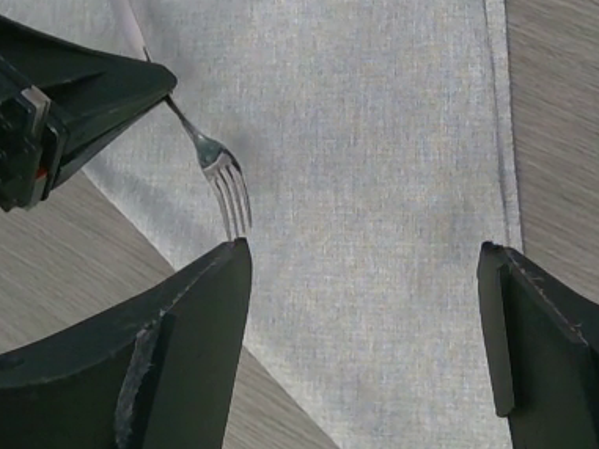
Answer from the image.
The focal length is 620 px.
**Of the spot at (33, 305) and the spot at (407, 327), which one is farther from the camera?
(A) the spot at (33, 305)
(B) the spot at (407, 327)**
(A) the spot at (33, 305)

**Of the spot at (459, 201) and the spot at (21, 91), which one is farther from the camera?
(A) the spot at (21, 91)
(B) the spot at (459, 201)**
(B) the spot at (459, 201)

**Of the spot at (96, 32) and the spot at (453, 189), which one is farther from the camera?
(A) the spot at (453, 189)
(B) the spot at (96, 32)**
(B) the spot at (96, 32)

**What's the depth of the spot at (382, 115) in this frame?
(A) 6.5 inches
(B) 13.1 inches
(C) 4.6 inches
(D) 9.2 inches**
(B) 13.1 inches

